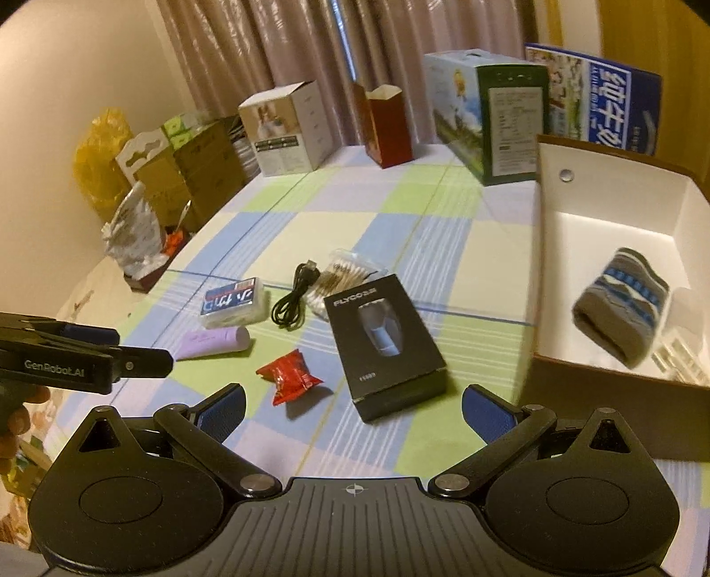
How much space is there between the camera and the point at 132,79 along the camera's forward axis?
1218 mm

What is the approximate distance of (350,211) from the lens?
52.0 centimetres

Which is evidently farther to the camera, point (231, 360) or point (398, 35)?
point (398, 35)

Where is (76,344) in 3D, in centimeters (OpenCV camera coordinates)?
(-14.1, 1.8, 12.6)

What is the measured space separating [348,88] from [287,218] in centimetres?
110.9

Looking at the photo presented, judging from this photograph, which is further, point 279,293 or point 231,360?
point 279,293

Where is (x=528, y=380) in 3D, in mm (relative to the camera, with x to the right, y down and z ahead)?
(102, 42, 172)

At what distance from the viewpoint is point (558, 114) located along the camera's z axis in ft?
1.48

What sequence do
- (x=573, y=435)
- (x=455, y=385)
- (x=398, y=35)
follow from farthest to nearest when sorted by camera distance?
(x=398, y=35), (x=455, y=385), (x=573, y=435)

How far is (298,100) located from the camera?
559mm

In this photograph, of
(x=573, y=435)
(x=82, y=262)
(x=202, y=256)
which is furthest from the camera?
(x=82, y=262)

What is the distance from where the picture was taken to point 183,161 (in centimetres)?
105.6

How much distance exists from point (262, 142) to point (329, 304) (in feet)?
1.61

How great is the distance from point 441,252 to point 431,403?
204mm

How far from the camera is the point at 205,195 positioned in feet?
3.94

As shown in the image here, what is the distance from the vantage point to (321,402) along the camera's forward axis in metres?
0.30

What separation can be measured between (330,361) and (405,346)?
3.68 inches

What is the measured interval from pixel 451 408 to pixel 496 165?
392 mm

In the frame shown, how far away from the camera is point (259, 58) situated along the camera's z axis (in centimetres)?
123.6

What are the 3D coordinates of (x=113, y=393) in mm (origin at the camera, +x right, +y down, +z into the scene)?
(-332, 118, 363)

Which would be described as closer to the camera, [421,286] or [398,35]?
[421,286]

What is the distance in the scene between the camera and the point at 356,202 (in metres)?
0.54

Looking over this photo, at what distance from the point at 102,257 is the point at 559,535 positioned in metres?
1.97
